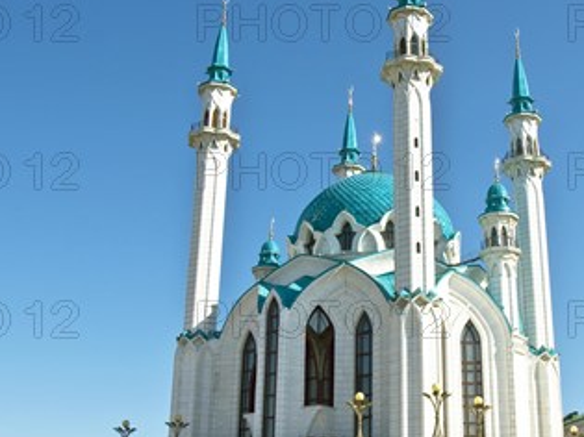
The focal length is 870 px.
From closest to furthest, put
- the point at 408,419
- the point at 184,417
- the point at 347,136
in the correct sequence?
1. the point at 408,419
2. the point at 184,417
3. the point at 347,136

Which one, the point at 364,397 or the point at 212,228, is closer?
the point at 364,397

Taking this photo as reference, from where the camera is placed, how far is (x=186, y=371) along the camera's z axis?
48.1 metres

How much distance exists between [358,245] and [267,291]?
8184 mm

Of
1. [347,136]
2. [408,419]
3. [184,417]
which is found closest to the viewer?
[408,419]

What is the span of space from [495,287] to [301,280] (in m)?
13.4

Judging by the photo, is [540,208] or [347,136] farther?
[347,136]

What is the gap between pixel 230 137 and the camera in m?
53.8

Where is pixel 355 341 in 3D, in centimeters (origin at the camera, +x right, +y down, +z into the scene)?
(324, 631, 4434)

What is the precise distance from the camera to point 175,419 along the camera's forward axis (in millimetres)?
46795

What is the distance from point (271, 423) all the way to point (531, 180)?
22315 millimetres

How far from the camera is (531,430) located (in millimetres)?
46171

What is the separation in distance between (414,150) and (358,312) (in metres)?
8.90

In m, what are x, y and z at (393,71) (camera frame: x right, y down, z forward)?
(5.62, -8.11, 47.56)

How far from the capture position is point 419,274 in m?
42.2

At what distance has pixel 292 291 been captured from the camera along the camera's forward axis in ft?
150

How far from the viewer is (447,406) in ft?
136

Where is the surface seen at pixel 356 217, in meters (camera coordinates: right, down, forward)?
(3.99, -0.05, 53.15)

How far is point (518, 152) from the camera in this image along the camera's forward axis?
5393 centimetres

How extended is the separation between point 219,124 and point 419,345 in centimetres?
2070

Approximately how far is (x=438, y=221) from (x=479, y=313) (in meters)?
10.9

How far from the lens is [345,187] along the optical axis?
182ft
